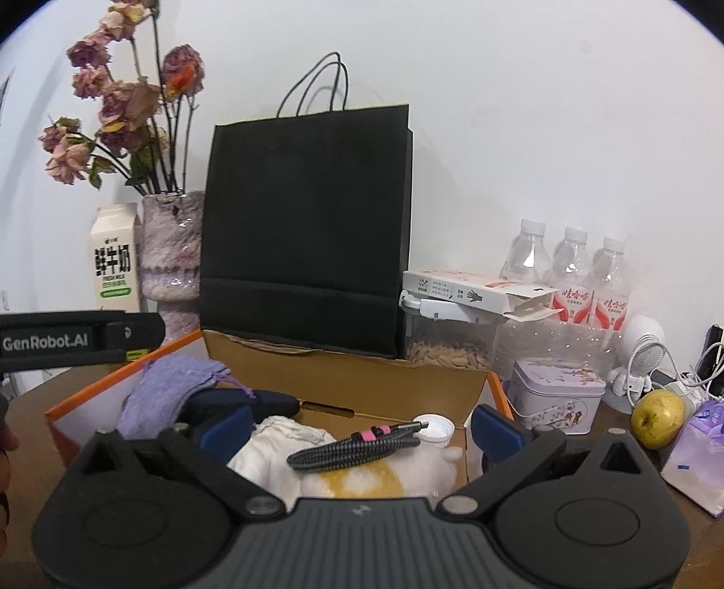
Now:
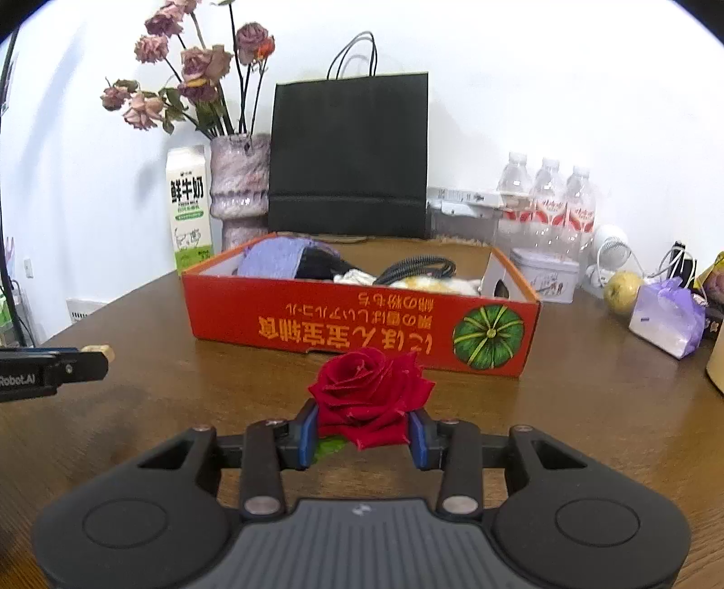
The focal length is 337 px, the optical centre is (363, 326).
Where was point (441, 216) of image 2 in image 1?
[420, 318]
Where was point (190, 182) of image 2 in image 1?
[116, 252]
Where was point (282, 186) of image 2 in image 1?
[212, 267]
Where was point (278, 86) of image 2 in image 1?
[218, 128]
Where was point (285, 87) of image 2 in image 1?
[225, 129]
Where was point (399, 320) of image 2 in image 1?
hidden
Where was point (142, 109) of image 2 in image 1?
[63, 160]
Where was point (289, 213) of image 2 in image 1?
[218, 304]
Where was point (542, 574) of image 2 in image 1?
on the gripper
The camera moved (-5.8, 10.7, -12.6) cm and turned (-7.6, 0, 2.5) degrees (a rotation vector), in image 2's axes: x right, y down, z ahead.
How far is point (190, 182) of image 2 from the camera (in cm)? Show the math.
Match in image 1: (116, 252)
Lens distortion: too large to triangulate
Estimated depth: about 47.8 cm
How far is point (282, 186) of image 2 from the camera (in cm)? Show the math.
Match in image 1: (212, 267)
Lens distortion: too large to triangulate
Estimated depth: about 49.6 cm
